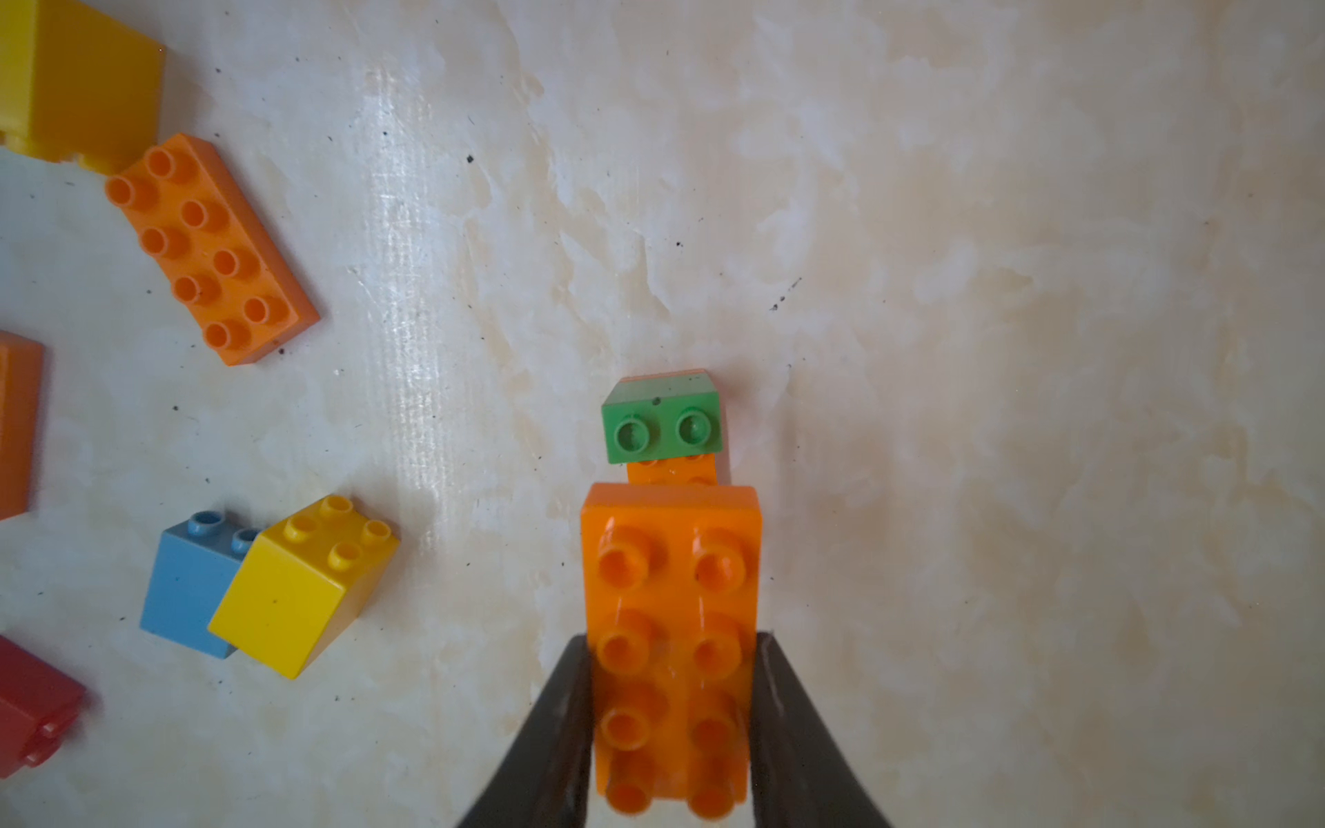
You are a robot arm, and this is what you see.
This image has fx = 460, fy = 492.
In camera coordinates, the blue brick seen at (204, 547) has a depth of 6 inches.
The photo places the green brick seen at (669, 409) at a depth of 4 inches.
